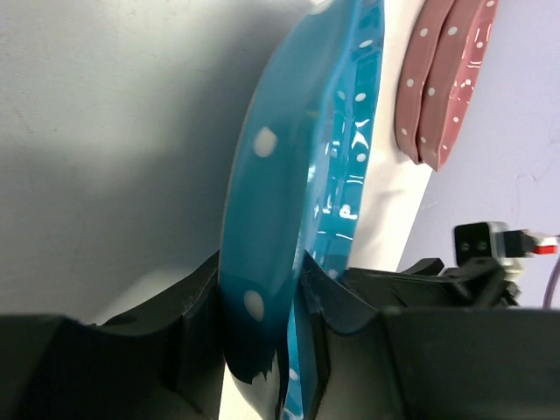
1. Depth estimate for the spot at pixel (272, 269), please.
93 mm
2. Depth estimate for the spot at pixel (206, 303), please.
89 mm
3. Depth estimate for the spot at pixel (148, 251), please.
138 mm
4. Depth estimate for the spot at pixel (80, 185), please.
107 mm
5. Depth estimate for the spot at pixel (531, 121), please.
530 mm
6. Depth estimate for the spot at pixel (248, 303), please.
99 mm
